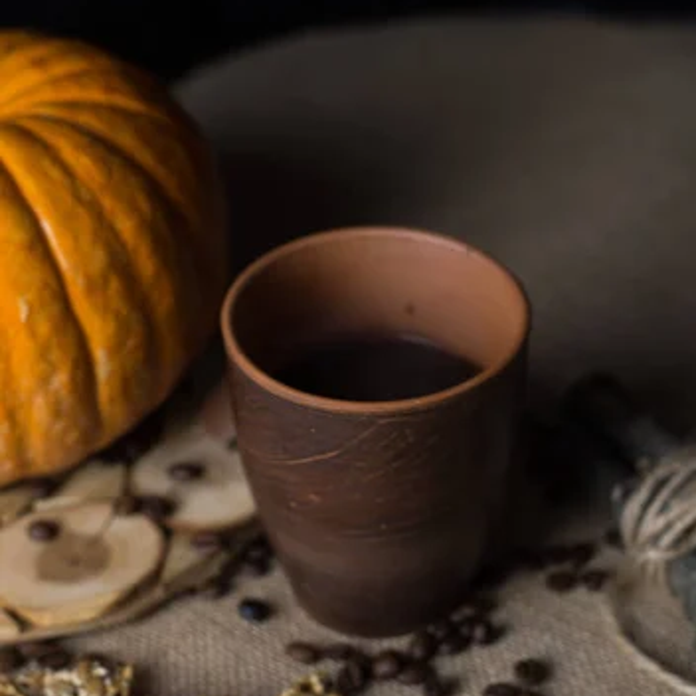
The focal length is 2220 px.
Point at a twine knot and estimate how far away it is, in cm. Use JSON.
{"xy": [691, 501], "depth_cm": 60.9}
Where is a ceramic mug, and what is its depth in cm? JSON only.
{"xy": [376, 461], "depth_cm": 56.6}
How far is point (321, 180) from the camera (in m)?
0.810
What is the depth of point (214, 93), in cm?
87.2
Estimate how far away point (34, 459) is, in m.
0.634
